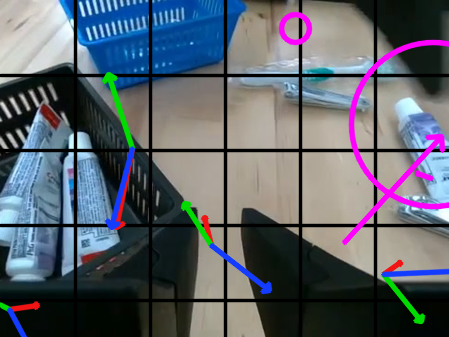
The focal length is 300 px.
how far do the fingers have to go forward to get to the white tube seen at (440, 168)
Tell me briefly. Roughly 11.0 centimetres ahead of the tips.
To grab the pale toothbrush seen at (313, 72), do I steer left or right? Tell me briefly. My answer: right.
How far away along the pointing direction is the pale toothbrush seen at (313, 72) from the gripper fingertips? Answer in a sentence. The pale toothbrush seen at (313, 72) is 21.2 centimetres ahead.
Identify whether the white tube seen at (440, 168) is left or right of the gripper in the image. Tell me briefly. Should be right.
